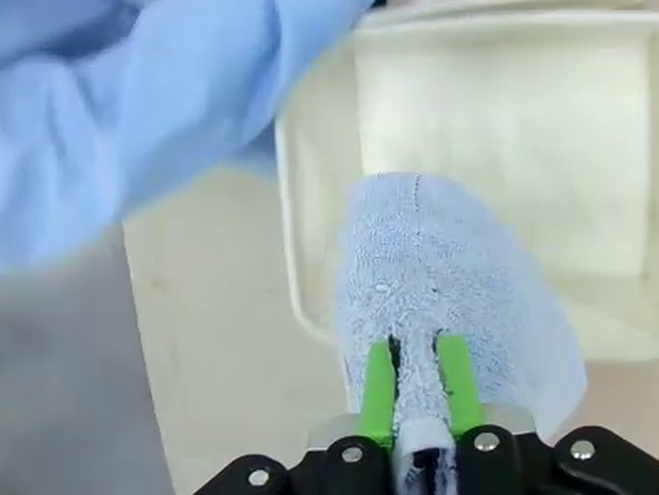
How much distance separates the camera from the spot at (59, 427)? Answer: Approximately 223.9 centimetres
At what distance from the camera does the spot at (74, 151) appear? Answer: Approximately 32.7 centimetres
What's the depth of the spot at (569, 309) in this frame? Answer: Approximately 43.4 centimetres
